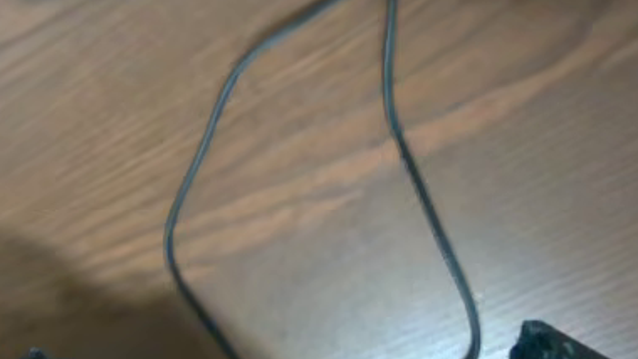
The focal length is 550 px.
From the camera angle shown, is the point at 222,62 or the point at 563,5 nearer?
the point at 563,5

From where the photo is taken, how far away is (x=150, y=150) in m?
0.356

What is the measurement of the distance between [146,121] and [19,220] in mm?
130

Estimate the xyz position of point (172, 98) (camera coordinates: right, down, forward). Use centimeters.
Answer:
(-9.7, -5.4, 35.2)

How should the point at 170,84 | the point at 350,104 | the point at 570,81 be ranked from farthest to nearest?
the point at 170,84 → the point at 350,104 → the point at 570,81

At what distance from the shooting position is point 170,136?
0.353 metres

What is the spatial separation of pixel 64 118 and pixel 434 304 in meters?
0.278

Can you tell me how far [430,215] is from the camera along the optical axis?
313 millimetres

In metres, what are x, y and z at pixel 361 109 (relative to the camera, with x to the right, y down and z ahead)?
(0.024, -0.041, 0.322)

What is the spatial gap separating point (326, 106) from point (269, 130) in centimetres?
3.8

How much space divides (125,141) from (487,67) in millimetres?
232

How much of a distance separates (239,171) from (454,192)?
12.9 centimetres

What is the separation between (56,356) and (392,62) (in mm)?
309

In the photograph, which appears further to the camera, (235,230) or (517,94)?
(235,230)

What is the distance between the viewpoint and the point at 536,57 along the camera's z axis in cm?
30.0

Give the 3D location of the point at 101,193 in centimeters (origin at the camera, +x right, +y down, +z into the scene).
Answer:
(-15.1, 1.0, 36.6)

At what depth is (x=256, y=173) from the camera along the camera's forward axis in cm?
33.8

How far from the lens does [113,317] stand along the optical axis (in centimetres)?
36.4

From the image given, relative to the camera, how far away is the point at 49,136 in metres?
0.376

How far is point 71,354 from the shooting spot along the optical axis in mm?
373

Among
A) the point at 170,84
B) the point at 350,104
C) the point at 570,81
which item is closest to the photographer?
the point at 570,81

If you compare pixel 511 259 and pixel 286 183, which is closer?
pixel 511 259

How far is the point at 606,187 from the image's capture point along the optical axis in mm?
291
